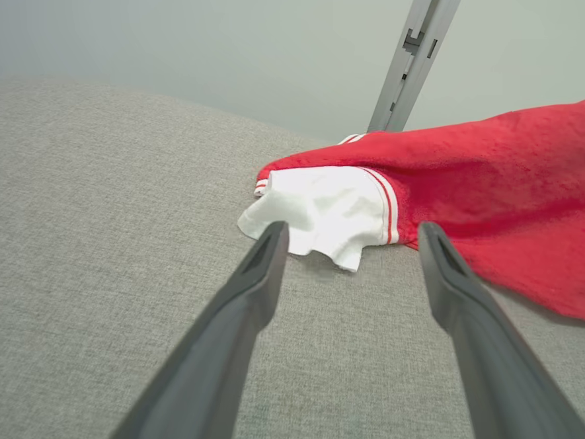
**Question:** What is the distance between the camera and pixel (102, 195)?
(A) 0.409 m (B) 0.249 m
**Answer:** (B)

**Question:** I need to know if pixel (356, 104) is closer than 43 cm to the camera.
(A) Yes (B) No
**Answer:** (B)

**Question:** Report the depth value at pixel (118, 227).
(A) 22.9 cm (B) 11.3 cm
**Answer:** (A)

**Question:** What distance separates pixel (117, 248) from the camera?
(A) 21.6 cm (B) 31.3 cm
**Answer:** (A)

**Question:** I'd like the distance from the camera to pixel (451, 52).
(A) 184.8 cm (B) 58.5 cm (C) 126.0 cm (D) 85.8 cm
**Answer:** (B)

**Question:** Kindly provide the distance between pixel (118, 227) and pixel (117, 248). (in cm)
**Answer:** 1.9 cm.

